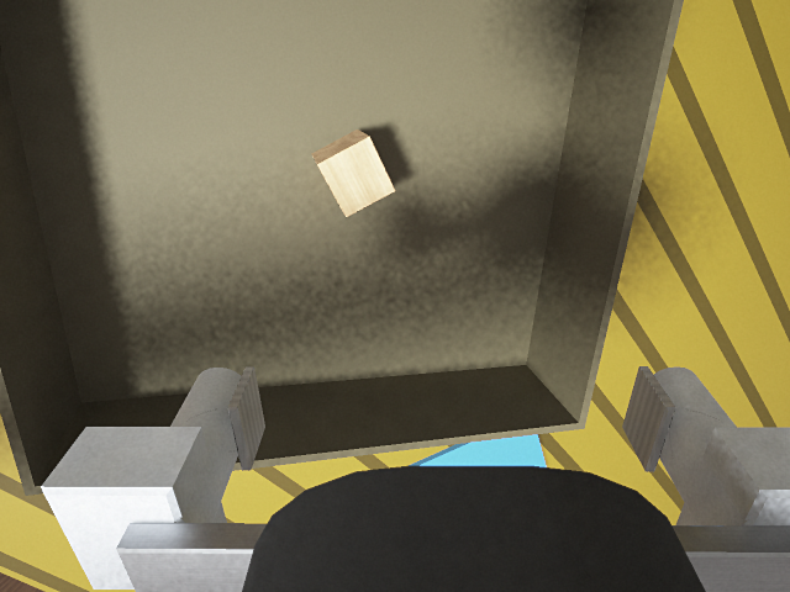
1. Sideways and up-down adjustment to point the claw at the block located at (353,172)?
Options: left: 0.035 m, up: 0.019 m | right: 0.035 m, up: 0.019 m
left: 0.035 m, up: 0.019 m
2. Does the point at (385,360) lie left or right of the jaws?
Options: right | left
left
3. To center the gripper on the bin located at (254,253), go left or right?
Options: left | right
left
4. What distance lies between the point at (591,445) and the tips of the gripper?
Options: 0.227 m | 0.333 m | 0.488 m
0.333 m
5. What's the fingertip-to-target distance if the target is the point at (112,127)?
Options: 0.107 m | 0.218 m
0.218 m
6. How far ahead of the fingertips is the block located at (353,172), measured along the gripper's pointing direction?
Options: 0.140 m | 0.245 m
0.140 m
7. Compute the depth of the point at (385,360) in camera coordinates.
Options: 0.200 m | 0.950 m | 0.336 m | 0.565 m
0.336 m
